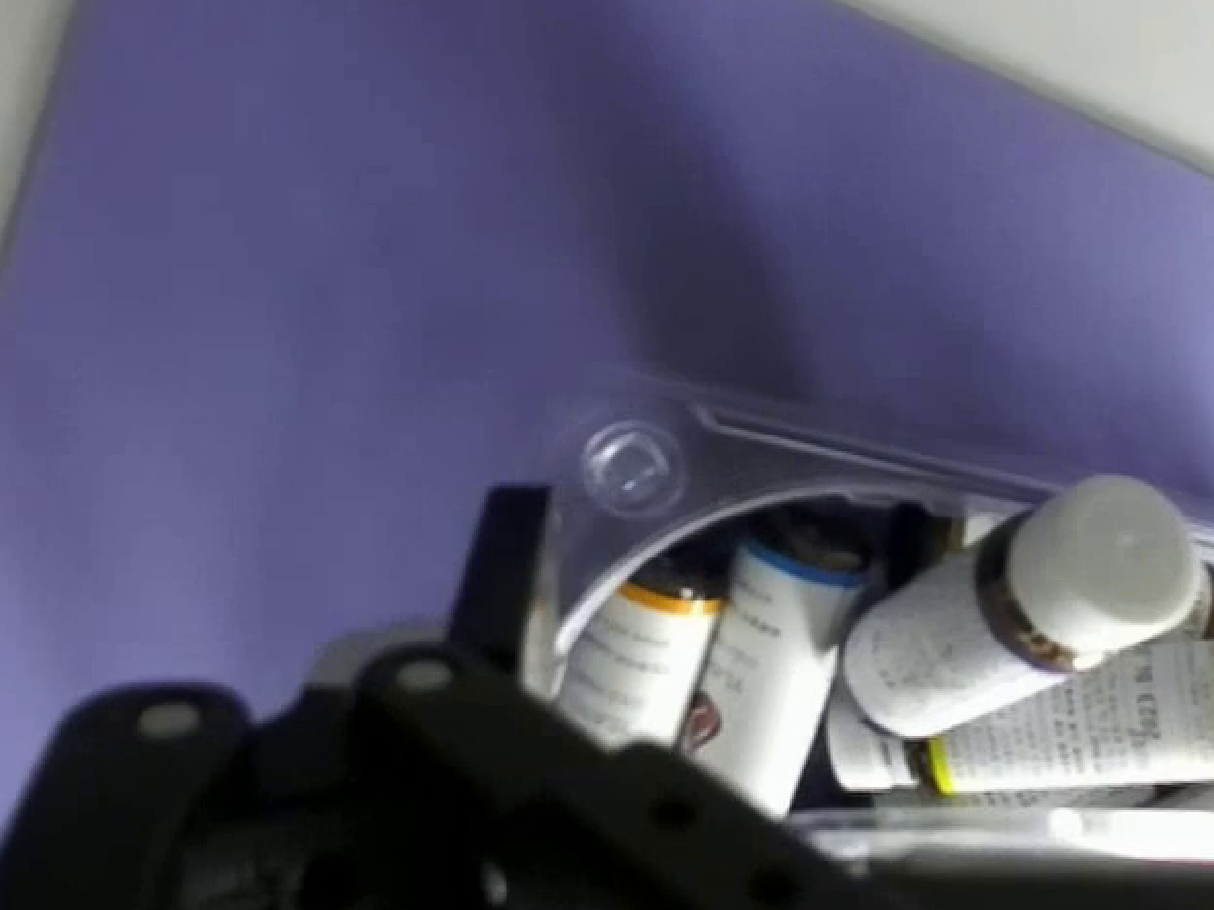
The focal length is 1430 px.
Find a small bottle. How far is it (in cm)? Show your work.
Position in the image: (1084, 579)
Opposite edges: (983, 540), (1055, 683)
Span in pixels = √((1055 - 983)² + (683 - 540)²) = 160 px
Actual span ≈ 2.4 cm
Depth = focal length · actual span / span in pixels = 1430 · 2.4 / 160 = 21.4 cm
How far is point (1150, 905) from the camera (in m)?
0.093
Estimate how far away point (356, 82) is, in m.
0.247
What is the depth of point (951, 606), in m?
0.232
